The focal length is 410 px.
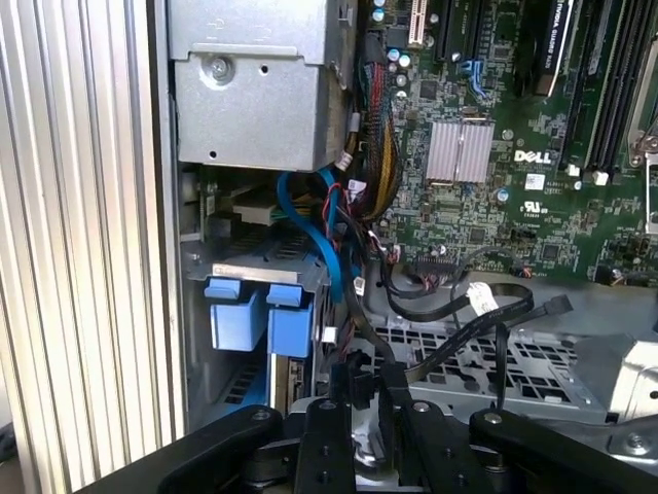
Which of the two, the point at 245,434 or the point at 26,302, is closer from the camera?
the point at 245,434

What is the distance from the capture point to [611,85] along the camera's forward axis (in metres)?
0.259

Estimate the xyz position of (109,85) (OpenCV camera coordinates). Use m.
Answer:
(-0.190, -0.143, 0.348)

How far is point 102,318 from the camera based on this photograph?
41.1 cm

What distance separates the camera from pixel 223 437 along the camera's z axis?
0.306ft

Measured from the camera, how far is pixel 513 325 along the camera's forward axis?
33.8 cm

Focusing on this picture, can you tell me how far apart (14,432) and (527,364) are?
1.838 feet

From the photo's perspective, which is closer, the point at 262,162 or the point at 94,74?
the point at 262,162

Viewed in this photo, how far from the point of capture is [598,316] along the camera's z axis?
0.335 metres

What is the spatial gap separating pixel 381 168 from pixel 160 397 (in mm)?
350

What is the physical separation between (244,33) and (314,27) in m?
0.029

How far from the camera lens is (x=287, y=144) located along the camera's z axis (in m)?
0.175

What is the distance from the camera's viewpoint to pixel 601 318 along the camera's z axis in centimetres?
33.6

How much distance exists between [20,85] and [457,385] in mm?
442

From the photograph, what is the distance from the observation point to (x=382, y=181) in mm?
240

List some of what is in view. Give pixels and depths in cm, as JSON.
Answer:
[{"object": "slats", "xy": [83, 258], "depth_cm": 39.5}]

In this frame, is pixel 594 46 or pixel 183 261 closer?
pixel 183 261

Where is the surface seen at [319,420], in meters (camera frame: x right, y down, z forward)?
(-0.003, 0.042, 0.100)
